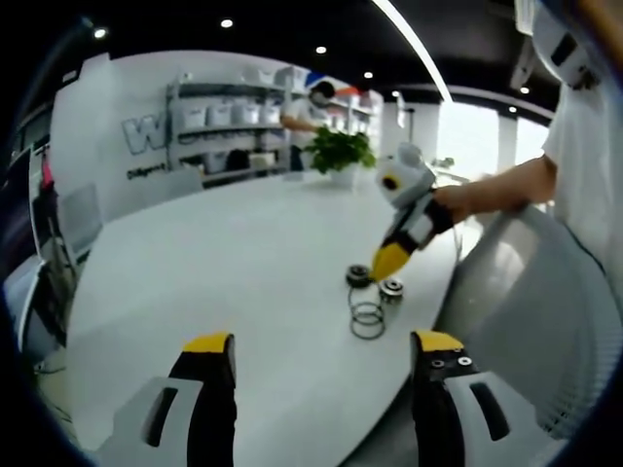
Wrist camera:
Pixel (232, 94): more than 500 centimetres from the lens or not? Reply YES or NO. NO
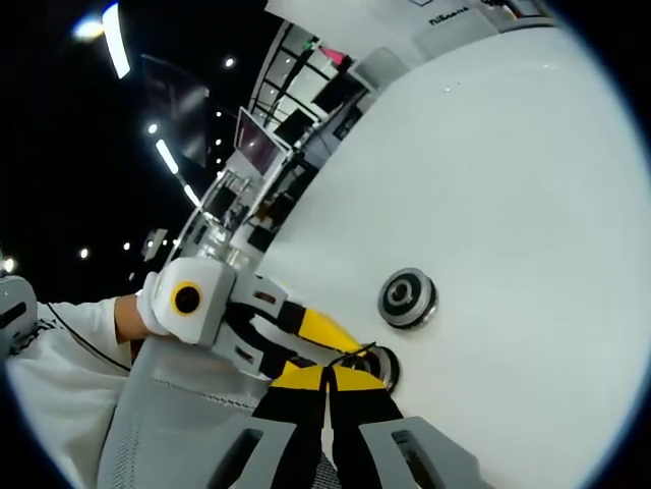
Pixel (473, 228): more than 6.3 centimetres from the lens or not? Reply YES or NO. YES
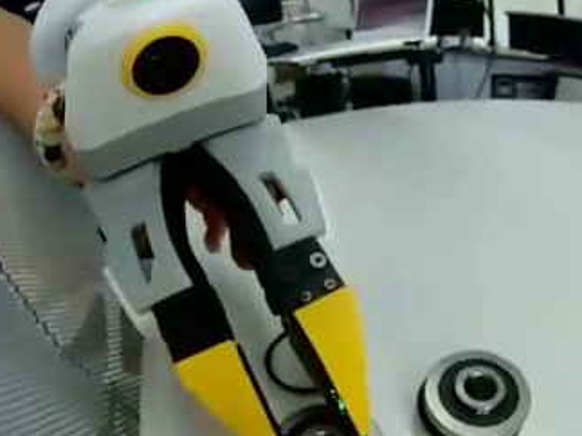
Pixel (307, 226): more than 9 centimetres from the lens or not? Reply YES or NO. YES
